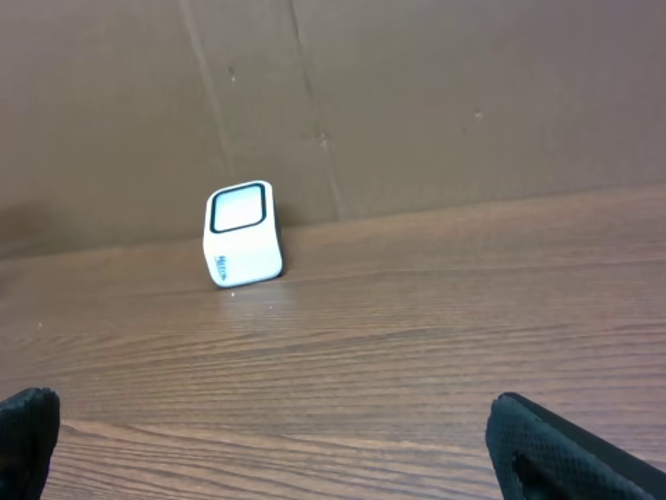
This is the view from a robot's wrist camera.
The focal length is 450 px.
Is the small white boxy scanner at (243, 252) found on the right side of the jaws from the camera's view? nope
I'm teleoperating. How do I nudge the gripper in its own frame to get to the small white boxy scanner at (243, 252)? left: 4.0 cm, down: 15.4 cm and forward: 41.0 cm
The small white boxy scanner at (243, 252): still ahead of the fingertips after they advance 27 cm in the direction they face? yep
